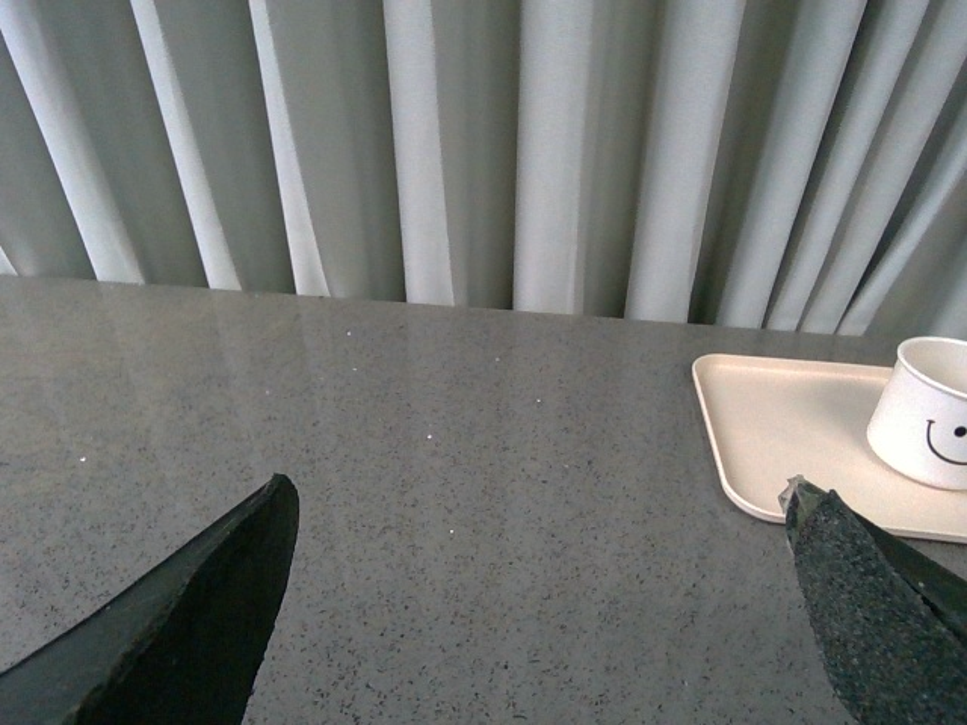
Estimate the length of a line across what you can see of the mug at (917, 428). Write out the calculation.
Physical size ≈ 10.6 cm
Endpoints: (917, 339), (917, 479)
Apparent size = 479 - 339 = 140 px
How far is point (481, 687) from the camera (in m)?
0.311
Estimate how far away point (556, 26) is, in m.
0.525
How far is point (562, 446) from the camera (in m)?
0.486
